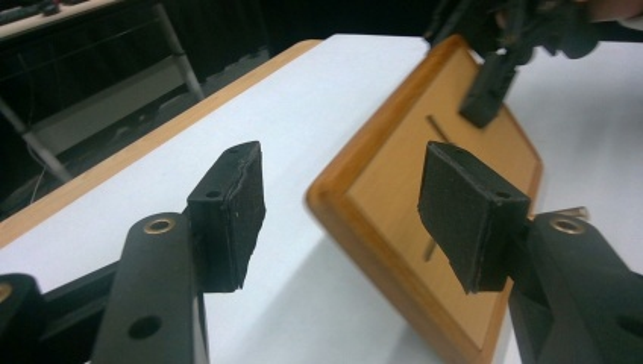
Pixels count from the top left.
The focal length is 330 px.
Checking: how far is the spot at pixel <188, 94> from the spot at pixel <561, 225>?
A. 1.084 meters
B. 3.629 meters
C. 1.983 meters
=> C
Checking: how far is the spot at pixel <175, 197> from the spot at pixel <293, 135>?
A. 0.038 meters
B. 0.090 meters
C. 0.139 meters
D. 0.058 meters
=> C
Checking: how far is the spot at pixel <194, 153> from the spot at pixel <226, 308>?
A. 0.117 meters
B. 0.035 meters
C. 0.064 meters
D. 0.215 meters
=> D
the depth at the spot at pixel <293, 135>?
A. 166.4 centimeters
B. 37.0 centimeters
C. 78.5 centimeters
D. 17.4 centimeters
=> B
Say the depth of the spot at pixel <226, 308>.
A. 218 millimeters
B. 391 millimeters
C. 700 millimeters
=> A
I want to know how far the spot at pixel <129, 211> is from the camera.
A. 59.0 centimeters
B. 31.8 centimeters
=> B
